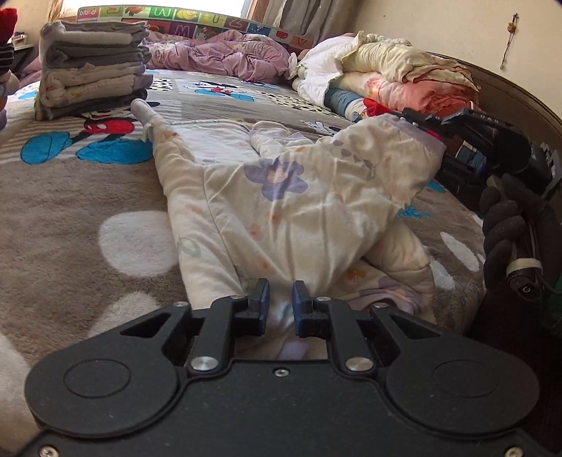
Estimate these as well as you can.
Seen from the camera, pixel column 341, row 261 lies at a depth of 160 mm.
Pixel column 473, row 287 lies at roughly 255 mm from the camera.
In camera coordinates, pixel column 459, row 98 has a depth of 713 mm.
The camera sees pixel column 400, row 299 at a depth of 176 mm.
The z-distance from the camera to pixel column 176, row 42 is 1170 mm.
